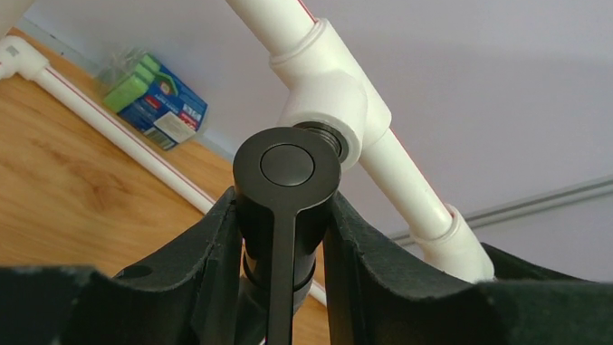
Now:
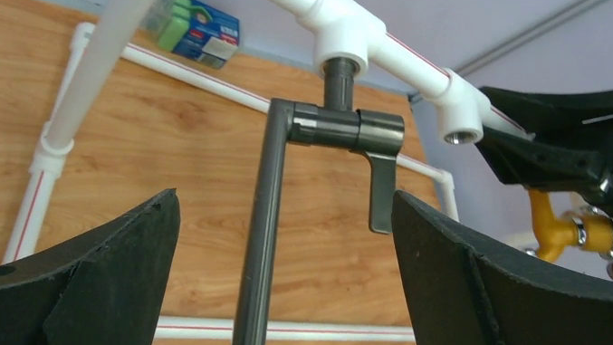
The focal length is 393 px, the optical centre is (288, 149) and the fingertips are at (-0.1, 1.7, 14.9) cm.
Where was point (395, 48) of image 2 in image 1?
[398, 153]
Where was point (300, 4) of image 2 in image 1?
[281, 35]
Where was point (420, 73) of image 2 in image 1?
[420, 198]
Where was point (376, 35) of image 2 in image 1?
[376, 123]
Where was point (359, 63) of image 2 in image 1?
[350, 144]
